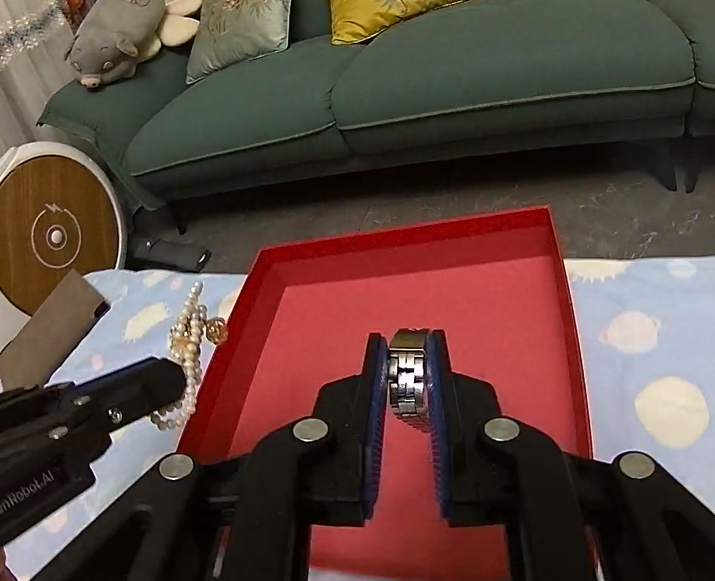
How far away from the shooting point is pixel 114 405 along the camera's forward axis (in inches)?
5.55

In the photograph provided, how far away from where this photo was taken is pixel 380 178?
1.207 m

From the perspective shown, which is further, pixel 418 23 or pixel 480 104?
pixel 418 23

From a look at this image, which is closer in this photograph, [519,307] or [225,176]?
[519,307]

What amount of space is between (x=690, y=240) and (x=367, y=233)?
0.735 meters

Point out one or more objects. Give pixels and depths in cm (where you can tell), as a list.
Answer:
- red box (405,231): 32.9 cm
- watch (409,375): 11.6 cm
- pearl necklace (185,337)

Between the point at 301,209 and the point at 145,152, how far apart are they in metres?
0.488

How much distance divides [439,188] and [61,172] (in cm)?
104.9

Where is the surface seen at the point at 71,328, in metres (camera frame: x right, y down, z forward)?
(-0.371, 0.061, 0.484)

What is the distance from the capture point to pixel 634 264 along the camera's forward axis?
0.277 m

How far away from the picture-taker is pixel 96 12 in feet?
3.227

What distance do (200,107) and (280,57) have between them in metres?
0.249

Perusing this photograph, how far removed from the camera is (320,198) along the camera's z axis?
1.253m

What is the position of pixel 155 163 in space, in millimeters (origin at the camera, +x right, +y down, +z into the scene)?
(-559, -325, 1081)

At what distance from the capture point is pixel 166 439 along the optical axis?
33.2 cm

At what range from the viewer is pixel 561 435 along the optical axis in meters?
0.227

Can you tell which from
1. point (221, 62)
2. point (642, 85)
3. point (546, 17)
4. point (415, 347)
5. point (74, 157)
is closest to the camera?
point (415, 347)

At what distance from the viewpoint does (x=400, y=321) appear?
13.06 inches
